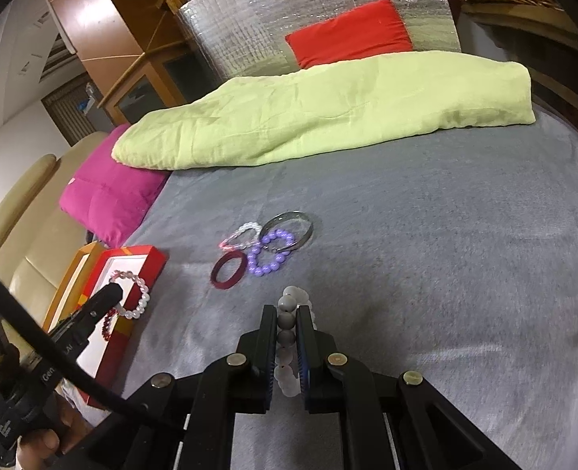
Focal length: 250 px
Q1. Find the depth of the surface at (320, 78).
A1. 365 mm

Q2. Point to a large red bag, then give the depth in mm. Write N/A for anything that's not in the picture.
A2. N/A

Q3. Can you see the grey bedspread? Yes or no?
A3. yes

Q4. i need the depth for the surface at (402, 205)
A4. 231 mm

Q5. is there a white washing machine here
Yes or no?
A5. no

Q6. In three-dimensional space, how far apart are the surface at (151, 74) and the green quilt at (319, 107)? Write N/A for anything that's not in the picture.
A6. 781 mm

